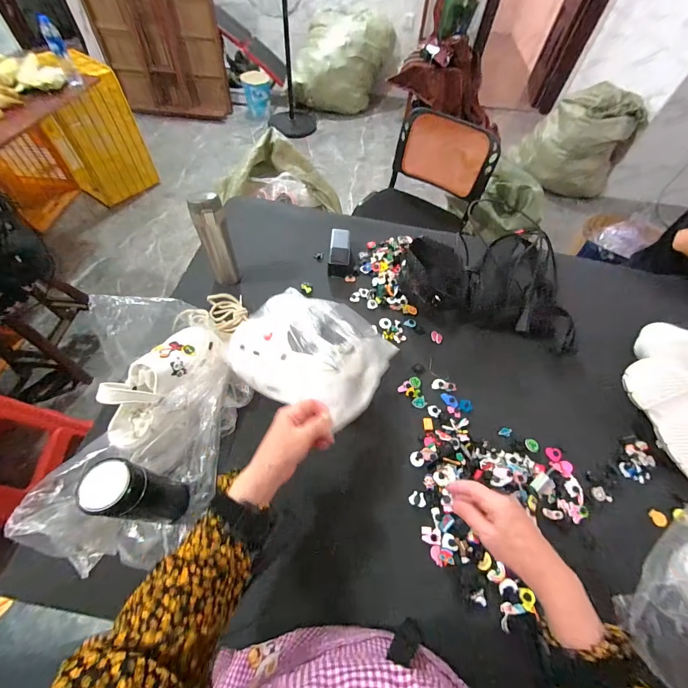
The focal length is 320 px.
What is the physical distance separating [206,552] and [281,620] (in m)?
0.256

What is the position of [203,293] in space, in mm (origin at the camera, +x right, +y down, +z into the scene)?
(-368, -133, 836)

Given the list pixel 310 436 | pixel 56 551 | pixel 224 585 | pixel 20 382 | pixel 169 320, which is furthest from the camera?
pixel 20 382

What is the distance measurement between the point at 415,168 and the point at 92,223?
2.095m

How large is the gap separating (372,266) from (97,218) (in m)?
2.115

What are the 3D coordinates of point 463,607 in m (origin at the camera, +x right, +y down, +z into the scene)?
(0.186, 0.410, 0.495)

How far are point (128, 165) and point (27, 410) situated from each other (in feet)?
5.617

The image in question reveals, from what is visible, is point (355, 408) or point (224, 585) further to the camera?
point (355, 408)

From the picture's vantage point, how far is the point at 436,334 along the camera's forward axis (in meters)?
0.761

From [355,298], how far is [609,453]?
635 millimetres

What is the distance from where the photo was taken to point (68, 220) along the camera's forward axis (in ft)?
6.792

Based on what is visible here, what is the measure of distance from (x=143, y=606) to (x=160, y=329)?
1.688ft

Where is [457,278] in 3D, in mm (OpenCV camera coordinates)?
(277, -159, 777)

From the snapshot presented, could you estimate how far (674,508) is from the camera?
592 millimetres

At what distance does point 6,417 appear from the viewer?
3.387 feet

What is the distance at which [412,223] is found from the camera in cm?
179.0

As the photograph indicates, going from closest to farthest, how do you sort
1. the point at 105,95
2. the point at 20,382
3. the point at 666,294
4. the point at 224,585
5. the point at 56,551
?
the point at 224,585
the point at 56,551
the point at 666,294
the point at 20,382
the point at 105,95

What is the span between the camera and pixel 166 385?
1.817ft

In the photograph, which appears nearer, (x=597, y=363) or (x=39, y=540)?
(x=39, y=540)

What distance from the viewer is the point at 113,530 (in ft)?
1.754

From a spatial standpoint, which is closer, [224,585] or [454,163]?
[224,585]

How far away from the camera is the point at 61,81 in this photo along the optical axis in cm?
151.0

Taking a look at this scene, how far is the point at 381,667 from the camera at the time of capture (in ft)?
0.823
